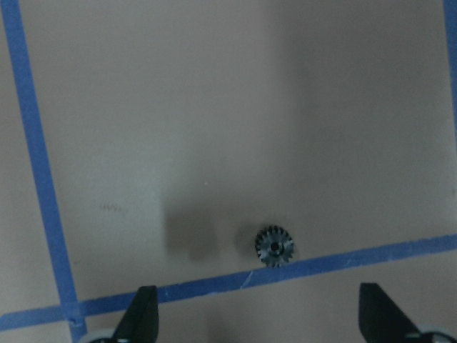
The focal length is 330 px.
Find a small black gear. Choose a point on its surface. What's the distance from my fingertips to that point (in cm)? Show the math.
Where the fingertips would meet: at (256, 291), depth ≈ 16.0 cm
Small black gear: at (273, 241), depth ≈ 19.0 cm
Forward = object depth - fingertip depth = 19.0 - 16.0 = 3.0 cm
Right of the fingertips ≈ 1.2 cm
Down from the fingertips ≈ -1.8 cm
Total distance = √(forward² + right² + down²) = √(3.0² + 1.2² + (-1.8)²) = 3.7 cm
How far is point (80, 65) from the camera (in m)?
0.18
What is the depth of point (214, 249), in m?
0.20
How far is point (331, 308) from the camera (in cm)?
20.1
